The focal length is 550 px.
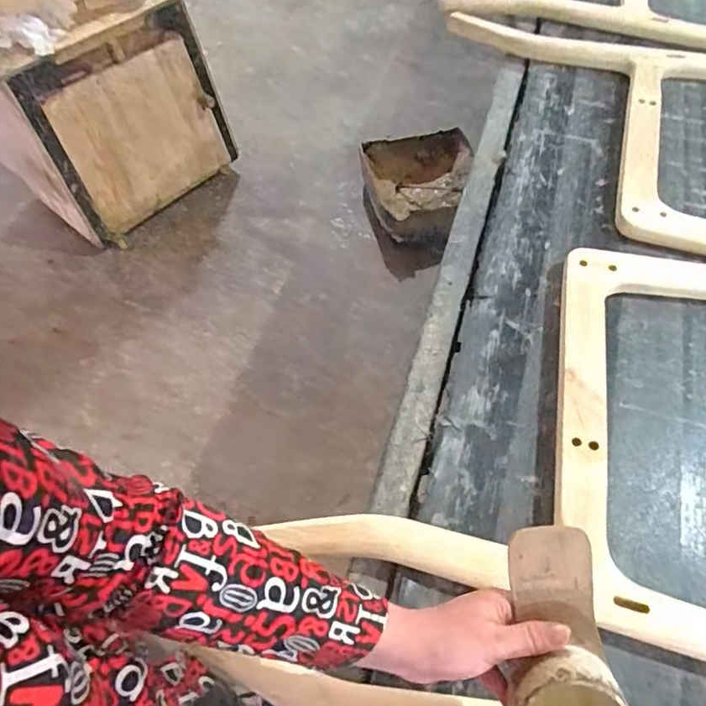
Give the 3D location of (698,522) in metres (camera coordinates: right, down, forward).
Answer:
(0.381, 0.186, 0.575)

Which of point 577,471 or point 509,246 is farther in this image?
point 509,246

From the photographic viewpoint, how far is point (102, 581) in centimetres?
33.1

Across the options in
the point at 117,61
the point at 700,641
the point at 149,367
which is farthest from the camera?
the point at 149,367

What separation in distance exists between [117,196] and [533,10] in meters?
1.185

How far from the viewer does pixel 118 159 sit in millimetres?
1539

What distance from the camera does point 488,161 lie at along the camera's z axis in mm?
901

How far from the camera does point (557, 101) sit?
980 mm

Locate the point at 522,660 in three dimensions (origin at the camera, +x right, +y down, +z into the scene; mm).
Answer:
(126, 226, 395)

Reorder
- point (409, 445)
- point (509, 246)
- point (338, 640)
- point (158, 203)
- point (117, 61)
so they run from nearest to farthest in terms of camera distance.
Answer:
point (338, 640) < point (409, 445) < point (509, 246) < point (117, 61) < point (158, 203)

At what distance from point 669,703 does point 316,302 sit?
4.329ft

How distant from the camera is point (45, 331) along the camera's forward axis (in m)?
1.596

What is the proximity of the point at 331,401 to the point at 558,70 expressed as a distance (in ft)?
3.043

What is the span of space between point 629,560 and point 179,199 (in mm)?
1621

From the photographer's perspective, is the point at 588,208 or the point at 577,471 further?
the point at 588,208

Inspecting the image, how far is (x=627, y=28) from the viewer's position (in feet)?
3.503

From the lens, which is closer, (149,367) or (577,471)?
(577,471)

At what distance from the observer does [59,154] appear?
1.439 meters

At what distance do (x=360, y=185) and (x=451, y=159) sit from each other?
31.8 cm

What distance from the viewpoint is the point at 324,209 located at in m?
1.827

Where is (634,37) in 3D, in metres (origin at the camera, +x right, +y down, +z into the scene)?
(0.570, -0.638, 1.065)

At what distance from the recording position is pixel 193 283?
1.672m

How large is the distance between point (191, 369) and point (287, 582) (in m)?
1.217
